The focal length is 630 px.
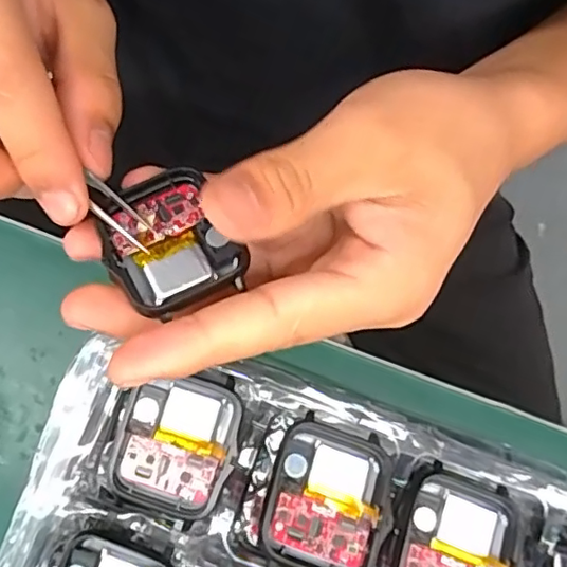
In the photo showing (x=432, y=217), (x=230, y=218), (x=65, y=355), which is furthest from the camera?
(x=65, y=355)

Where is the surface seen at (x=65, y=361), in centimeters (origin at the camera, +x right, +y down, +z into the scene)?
(-10.5, 3.7, 29.4)

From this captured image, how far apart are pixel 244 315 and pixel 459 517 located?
109 mm

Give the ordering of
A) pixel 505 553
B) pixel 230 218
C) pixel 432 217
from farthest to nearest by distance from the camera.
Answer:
pixel 505 553
pixel 432 217
pixel 230 218

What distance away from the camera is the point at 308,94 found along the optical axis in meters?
0.37

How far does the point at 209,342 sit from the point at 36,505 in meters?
0.12

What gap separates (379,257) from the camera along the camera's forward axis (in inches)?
7.13

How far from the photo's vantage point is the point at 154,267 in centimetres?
18.1

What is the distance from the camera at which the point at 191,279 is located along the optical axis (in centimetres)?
17.9

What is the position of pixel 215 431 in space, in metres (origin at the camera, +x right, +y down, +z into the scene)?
(-0.023, 0.049, 0.211)

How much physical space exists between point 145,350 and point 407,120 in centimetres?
10.2

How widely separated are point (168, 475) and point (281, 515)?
0.04 metres

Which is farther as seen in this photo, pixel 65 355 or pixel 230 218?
pixel 65 355

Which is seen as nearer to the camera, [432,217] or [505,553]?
[432,217]

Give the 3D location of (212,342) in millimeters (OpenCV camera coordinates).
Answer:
(-19, 15, 164)

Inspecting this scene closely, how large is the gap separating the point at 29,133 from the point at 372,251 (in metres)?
0.10

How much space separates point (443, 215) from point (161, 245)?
0.276 feet

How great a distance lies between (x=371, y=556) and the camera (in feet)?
0.67

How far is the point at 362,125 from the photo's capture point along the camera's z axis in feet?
0.60

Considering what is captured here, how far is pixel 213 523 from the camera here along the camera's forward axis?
20.2 cm

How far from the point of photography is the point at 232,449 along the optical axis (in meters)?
0.21

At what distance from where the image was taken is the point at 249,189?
16.9cm

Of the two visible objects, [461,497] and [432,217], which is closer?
[432,217]
